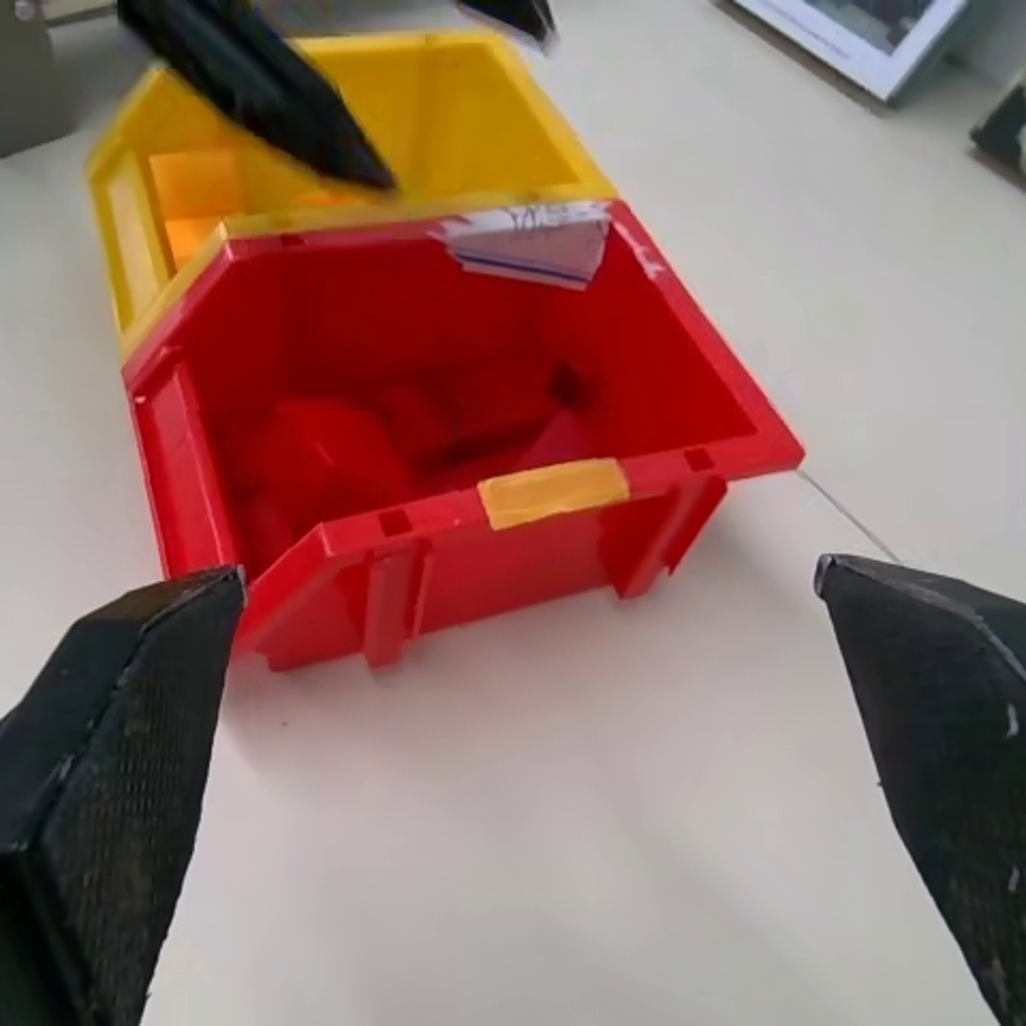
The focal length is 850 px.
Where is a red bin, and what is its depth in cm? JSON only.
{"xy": [424, 443], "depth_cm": 29.7}
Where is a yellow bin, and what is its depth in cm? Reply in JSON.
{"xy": [452, 107], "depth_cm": 36.2}
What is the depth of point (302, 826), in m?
0.235
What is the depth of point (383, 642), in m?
0.250
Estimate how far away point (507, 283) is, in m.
0.291
